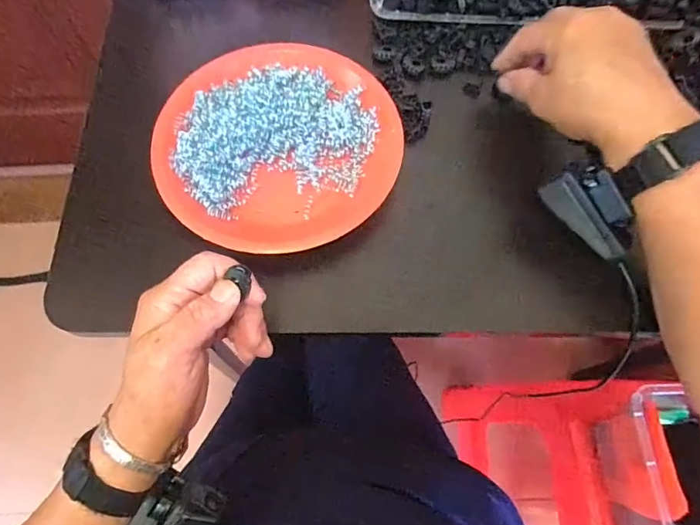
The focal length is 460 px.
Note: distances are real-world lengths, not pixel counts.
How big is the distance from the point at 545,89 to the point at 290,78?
0.198 m

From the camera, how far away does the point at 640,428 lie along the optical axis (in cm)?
45.7

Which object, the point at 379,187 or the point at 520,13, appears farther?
the point at 520,13

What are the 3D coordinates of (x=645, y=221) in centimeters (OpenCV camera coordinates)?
(18.6, -2.6, 30.5)

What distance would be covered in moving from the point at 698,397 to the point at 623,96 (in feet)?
0.627

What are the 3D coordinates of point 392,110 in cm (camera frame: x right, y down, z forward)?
(3.3, -12.4, 38.0)

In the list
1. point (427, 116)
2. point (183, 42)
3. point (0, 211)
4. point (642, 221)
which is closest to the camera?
point (642, 221)

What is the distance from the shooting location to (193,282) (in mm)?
261

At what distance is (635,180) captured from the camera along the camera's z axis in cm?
29.8

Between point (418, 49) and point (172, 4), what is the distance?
0.801 feet

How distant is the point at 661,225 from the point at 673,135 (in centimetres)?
5.3

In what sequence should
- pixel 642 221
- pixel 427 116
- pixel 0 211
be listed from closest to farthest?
pixel 642 221, pixel 427 116, pixel 0 211

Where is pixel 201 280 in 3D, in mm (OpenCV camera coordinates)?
(-88, 11, 263)

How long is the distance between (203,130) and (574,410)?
0.540 meters

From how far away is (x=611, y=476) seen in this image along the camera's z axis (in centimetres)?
53.2

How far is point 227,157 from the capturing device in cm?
36.1

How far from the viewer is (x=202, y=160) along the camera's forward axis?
35.3cm

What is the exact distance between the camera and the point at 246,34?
1.574ft

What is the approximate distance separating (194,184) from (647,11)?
409 mm

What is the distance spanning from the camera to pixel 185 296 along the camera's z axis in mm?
259

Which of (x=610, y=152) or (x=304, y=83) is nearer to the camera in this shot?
(x=610, y=152)

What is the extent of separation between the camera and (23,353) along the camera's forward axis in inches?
49.48

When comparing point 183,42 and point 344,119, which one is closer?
point 344,119
